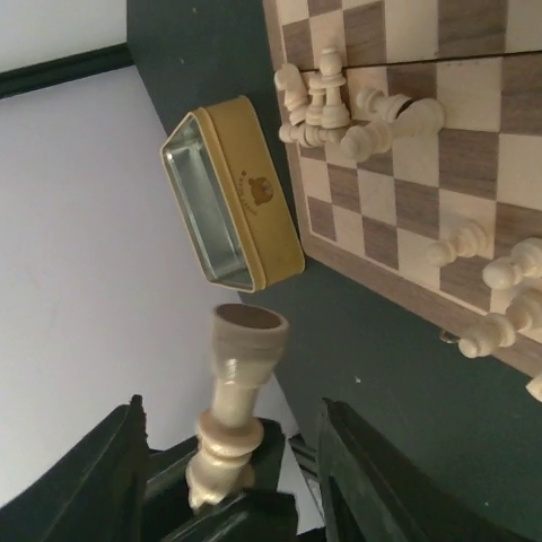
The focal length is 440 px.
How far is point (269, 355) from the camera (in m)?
0.10
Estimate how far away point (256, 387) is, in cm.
10.0
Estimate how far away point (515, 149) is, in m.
0.17
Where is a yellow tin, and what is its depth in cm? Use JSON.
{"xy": [215, 155], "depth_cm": 39.8}
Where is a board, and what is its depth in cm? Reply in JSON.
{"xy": [503, 166], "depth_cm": 18.1}
